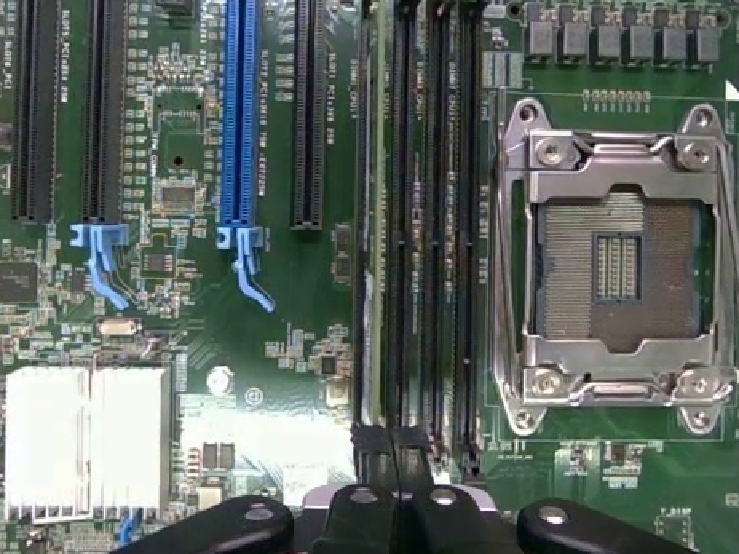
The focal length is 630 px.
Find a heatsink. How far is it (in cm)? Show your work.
Pixel: (85, 431)
Endpoints: (7, 444), (166, 444)
Apparent size = 166 − 7 = 159 px
Real size ≈ 4.5 cm
Distance from the camera = focal length × real size / apparent size = 630 × 4.5 / 159 = 17.8 cm
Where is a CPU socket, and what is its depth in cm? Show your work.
Pixel: (621, 307)
Endpoints: (622, 134), (624, 405)
Apparent size = √((624 − 622)² + (405 − 134)²) = 271 px
Real size ≈ 8.3 cm
Distance from the camera = focal length × real size / apparent size = 630 × 8.3 / 271 = 19.3 cm
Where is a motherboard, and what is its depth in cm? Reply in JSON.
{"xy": [273, 139], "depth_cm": 19.3}
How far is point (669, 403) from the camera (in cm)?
19.2
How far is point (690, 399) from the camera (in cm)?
19.1
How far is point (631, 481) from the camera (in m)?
0.195
